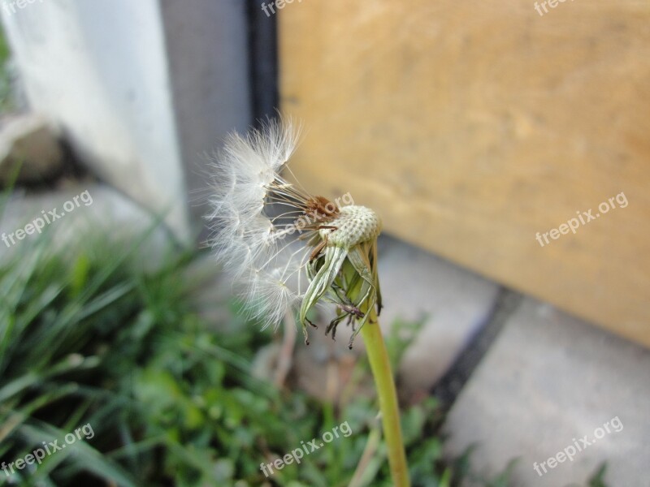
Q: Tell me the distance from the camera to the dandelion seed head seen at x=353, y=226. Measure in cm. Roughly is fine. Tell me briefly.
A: I'd say 15 cm.
